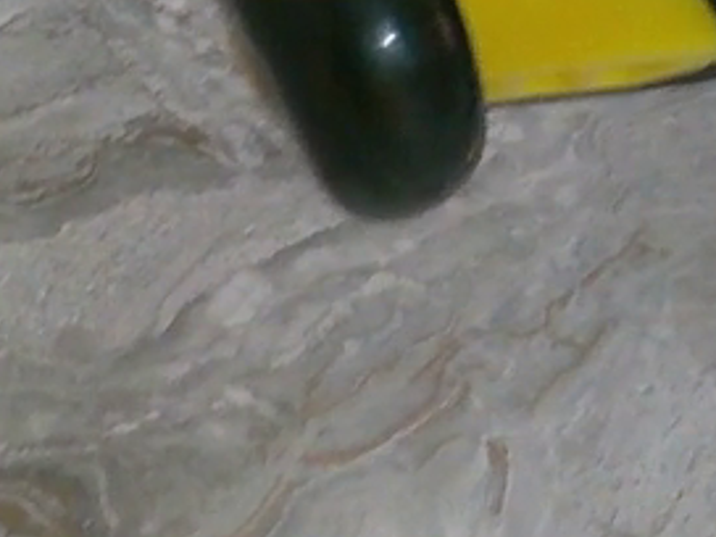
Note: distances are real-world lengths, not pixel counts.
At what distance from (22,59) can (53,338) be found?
15.3 cm

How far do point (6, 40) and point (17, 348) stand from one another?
6.70 inches

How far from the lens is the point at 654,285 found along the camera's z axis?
0.328 metres

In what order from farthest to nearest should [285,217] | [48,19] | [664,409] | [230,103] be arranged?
[48,19], [230,103], [285,217], [664,409]

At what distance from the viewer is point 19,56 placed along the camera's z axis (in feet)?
1.312

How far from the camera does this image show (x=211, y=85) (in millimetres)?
394

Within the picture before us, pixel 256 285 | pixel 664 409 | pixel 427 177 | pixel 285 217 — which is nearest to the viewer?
pixel 427 177

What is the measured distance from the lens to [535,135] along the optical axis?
0.383m

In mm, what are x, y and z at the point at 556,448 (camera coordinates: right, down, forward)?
(53, 48, 279)

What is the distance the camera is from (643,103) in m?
0.404

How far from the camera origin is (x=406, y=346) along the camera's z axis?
11.90 inches

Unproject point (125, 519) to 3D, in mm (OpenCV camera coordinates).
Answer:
(-58, 62, 252)

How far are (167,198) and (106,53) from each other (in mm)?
95

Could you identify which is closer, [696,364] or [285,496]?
[285,496]

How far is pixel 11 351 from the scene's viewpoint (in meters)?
0.289

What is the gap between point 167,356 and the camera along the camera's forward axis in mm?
292

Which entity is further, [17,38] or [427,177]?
[17,38]

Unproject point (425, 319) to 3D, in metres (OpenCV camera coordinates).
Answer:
(0.020, 0.015, 0.310)

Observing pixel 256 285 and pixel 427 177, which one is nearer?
pixel 427 177

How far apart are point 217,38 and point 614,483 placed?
0.244 m

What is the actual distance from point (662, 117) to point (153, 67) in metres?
0.196

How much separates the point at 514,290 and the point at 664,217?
0.068m

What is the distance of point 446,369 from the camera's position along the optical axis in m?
0.296
